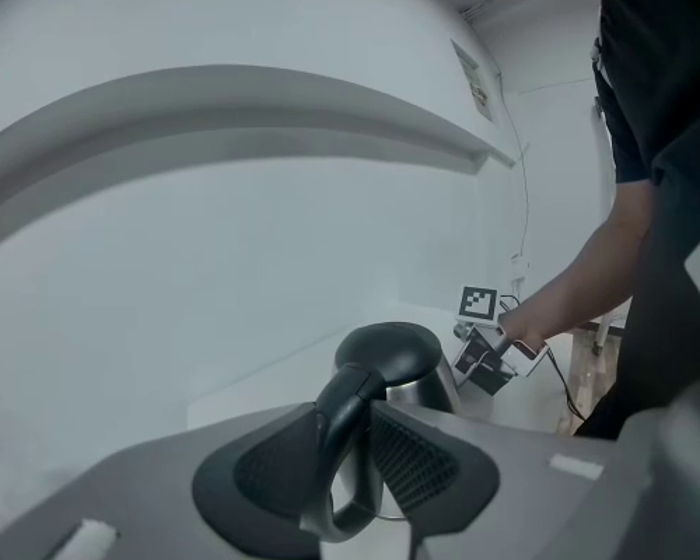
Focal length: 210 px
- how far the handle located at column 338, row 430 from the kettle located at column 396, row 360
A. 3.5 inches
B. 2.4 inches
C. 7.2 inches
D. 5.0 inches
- B. 2.4 inches
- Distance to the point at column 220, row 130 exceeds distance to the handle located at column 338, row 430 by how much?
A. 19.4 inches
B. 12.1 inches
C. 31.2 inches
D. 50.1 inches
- B. 12.1 inches
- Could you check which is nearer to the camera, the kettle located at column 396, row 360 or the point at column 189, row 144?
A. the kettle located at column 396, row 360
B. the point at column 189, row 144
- A. the kettle located at column 396, row 360
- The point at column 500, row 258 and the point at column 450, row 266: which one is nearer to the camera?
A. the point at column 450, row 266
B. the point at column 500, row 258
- A. the point at column 450, row 266
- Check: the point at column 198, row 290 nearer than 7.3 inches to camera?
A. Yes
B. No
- B. No
